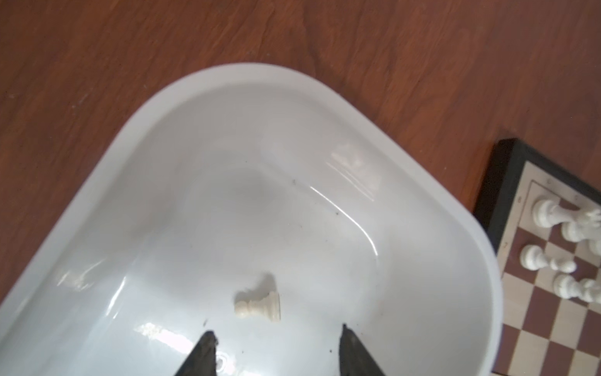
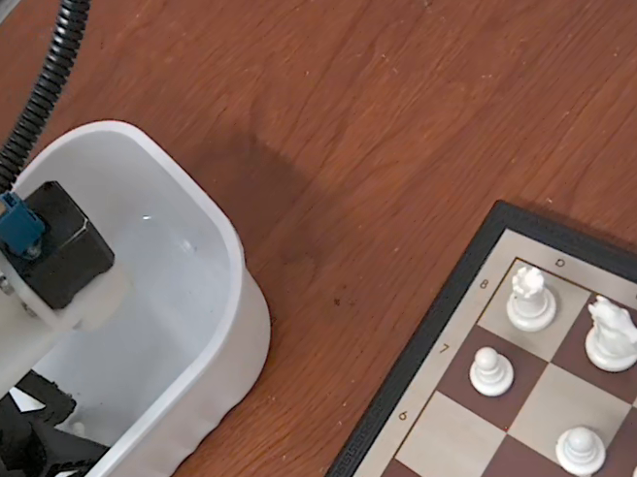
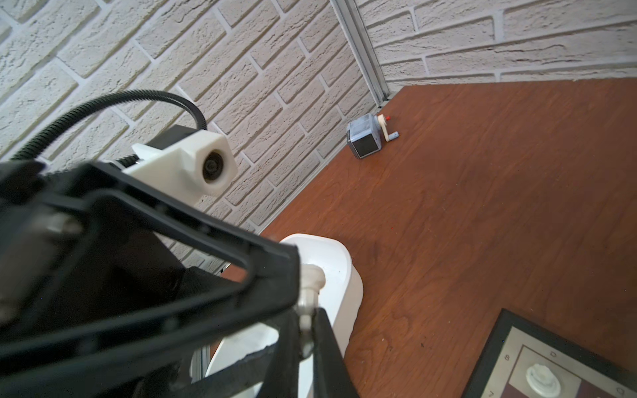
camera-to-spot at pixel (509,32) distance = 35.2 cm.
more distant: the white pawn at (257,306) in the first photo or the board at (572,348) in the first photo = The board.
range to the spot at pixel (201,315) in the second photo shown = 34.4 cm.
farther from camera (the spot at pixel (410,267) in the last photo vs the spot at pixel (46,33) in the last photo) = The spot at pixel (46,33) in the last photo.
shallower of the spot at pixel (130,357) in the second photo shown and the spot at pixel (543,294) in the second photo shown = The spot at pixel (543,294) in the second photo shown.
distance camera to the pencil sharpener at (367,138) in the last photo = 46.6 cm.
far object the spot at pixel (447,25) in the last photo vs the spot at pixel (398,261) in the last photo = The spot at pixel (447,25) in the last photo.
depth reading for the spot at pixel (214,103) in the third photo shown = 50.2 cm.
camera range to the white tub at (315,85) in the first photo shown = 8.8 cm.
